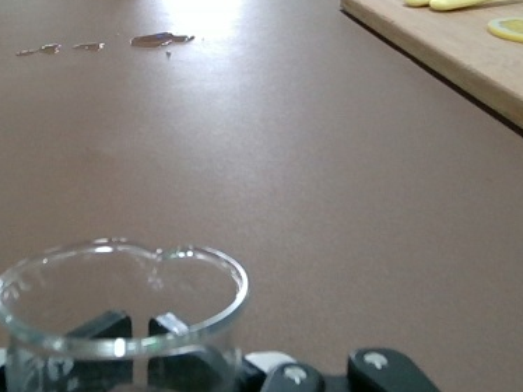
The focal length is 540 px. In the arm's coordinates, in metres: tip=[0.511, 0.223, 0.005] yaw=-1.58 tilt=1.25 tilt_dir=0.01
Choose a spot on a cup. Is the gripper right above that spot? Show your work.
Cup: pixel (119, 314)
Spot straight below the gripper: (147, 327)
Offset right in the picture ≈ -0.005 m
Offset up in the picture ≈ -0.013 m (as if seen from straight overhead; perspective puts the point's pixel above the landing spot)
Picture right, in the arm's axes = (cos(yaw), sin(yaw)) = (cos(-1.58), sin(-1.58)) = (-0.009, -1.000)
Picture up, in the arm's axes = (-sin(yaw), cos(yaw)) = (1.000, -0.009)
Move = offset right × picture right + offset up × picture up = -0.005 × (-0.009, -1.000) + (-0.013) × (1.000, -0.009) = (-0.013, 0.005) m
New position = tip + move = (0.511, 0.223) + (-0.013, 0.005) = (0.498, 0.228) m
Distance to move = √((-0.013)² + 0.005²) = 0.014 m
Lined up (within 0.02 m)? 0.014 < 0.02, so yes
